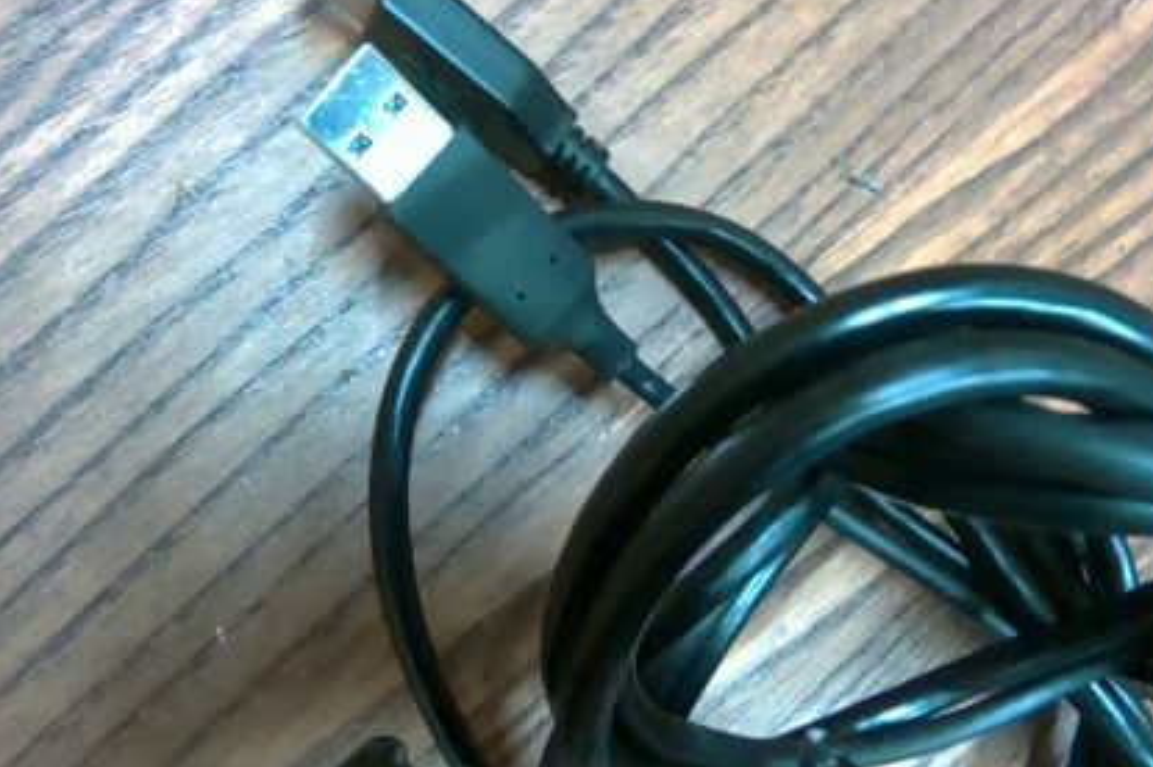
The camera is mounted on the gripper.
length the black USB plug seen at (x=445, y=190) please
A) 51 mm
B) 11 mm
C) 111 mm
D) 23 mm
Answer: A
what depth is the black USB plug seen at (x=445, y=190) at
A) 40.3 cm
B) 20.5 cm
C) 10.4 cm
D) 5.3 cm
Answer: C
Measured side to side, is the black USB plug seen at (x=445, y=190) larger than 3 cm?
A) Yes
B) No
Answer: B
